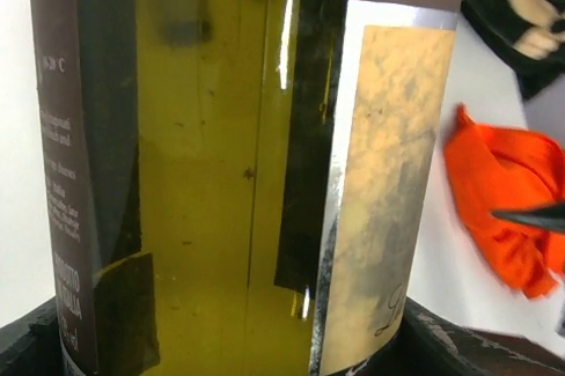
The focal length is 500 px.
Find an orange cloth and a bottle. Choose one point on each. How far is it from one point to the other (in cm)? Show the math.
Orange cloth: pixel (512, 171), depth ≈ 52.7 cm
Bottle: pixel (243, 61), depth ≈ 6.7 cm
Offset in the image plane ≈ 29.4 cm
Depth offset = 52.7 − 6.7 = 46.0 cm
Straight-line distance = √(offset in the image plane² + depth offset²) = √(29.4² + 46.0²) = 54.6 cm
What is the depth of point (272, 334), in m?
0.080
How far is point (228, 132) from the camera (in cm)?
7.0
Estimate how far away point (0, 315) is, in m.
0.302
